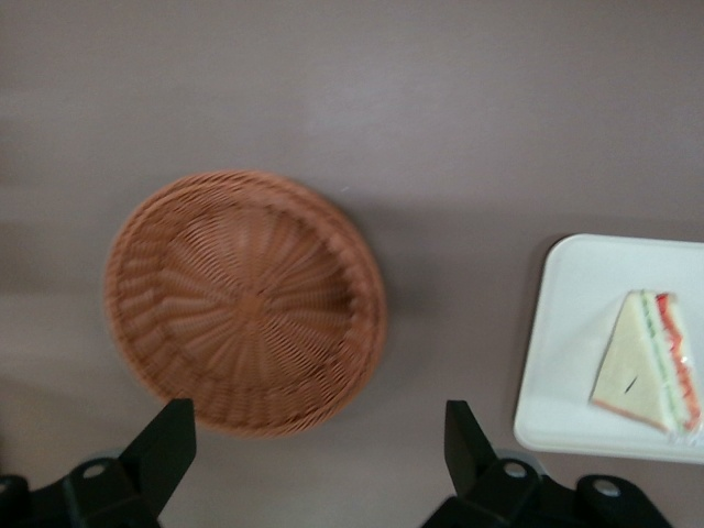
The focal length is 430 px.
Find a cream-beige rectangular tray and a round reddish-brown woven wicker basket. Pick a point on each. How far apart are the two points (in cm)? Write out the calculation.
Cream-beige rectangular tray: pixel (592, 270), depth ≈ 46.4 cm
Round reddish-brown woven wicker basket: pixel (245, 305), depth ≈ 48.1 cm
Difference in the image plane ≈ 38.5 cm
Depth difference = 48.1 − 46.4 = 1.7 cm
Straight-line distance = √(difference in the image plane² + depth difference²) = √(38.5² + 1.7²) = 38.5 cm
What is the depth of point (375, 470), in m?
0.547
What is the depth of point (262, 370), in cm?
50.0
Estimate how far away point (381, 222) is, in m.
0.461
